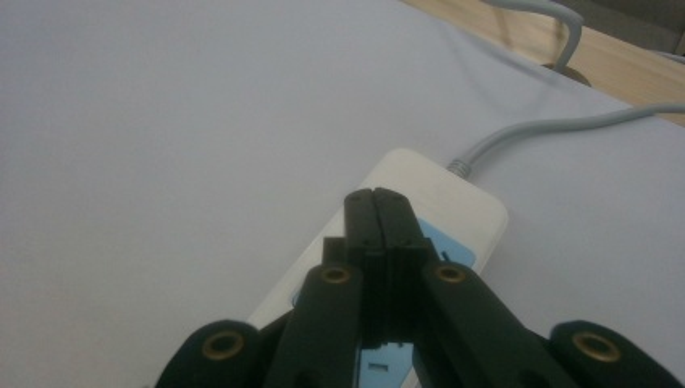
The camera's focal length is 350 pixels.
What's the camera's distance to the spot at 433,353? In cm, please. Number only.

6.9

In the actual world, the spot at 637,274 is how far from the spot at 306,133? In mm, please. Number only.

205

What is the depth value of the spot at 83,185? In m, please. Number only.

0.212

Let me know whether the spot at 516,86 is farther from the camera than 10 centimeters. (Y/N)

Y

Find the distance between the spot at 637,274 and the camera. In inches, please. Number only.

7.4

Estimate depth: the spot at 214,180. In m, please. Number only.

0.215

